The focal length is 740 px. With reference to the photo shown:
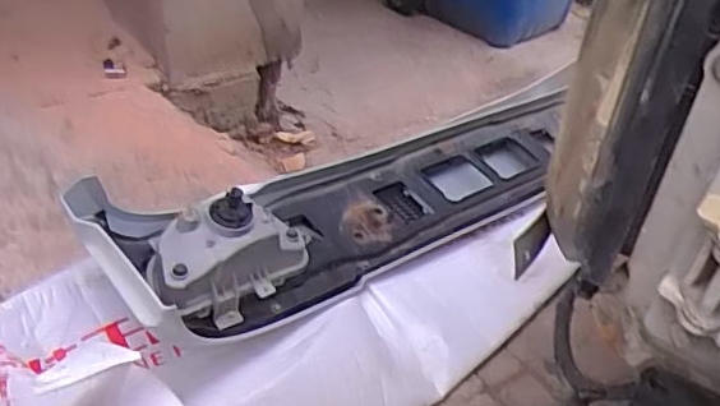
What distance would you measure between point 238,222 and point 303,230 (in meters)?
0.225

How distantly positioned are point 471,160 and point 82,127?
2.866 feet

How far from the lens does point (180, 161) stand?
155.5 cm

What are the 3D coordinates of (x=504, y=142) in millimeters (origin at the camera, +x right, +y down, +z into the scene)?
(357, -149, 1820)

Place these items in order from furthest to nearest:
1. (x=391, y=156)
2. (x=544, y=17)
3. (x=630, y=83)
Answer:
(x=544, y=17), (x=391, y=156), (x=630, y=83)

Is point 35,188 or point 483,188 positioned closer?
point 35,188

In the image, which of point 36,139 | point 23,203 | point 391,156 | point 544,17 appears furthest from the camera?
point 544,17

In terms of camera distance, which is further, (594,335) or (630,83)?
(594,335)

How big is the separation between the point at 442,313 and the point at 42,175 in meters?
0.798

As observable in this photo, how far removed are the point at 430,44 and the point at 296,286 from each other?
153.4cm

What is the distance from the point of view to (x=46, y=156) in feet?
4.755

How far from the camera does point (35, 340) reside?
1122mm

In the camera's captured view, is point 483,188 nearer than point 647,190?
No

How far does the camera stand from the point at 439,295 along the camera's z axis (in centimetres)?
140.8

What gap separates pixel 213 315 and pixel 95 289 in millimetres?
219

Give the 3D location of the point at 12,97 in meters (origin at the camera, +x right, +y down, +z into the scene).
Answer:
(-0.739, -0.224, 1.570)

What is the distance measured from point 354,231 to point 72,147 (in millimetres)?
575

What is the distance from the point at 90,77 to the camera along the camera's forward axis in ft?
5.265

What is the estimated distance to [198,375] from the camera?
44.35 inches

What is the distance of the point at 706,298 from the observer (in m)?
0.377

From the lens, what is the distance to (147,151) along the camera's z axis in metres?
1.552

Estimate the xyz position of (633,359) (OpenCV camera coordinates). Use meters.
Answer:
(0.178, 0.102, 0.481)

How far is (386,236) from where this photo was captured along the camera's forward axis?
1440 millimetres
